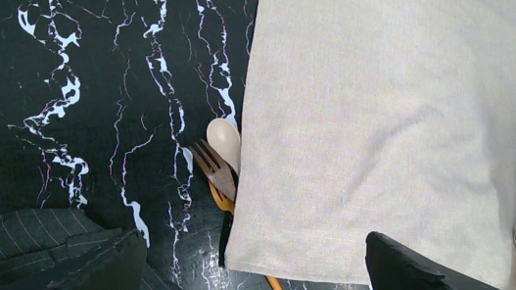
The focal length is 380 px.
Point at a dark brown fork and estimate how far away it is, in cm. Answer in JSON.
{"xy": [212, 164], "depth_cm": 38.0}
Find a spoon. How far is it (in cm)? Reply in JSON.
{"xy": [223, 136], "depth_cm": 38.9}
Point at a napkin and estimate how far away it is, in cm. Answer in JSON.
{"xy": [401, 118], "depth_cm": 47.8}
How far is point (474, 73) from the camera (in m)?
0.53
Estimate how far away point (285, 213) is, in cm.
41.2
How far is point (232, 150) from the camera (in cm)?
39.3
